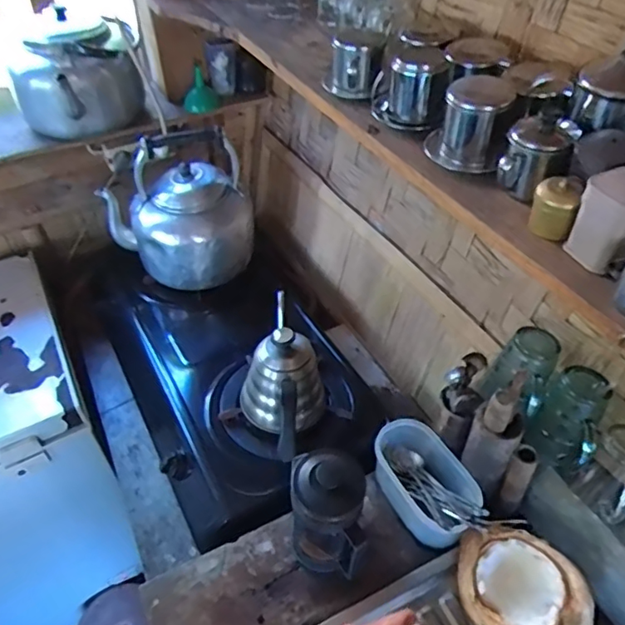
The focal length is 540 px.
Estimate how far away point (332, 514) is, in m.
0.640
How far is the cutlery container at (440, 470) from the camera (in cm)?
77.2
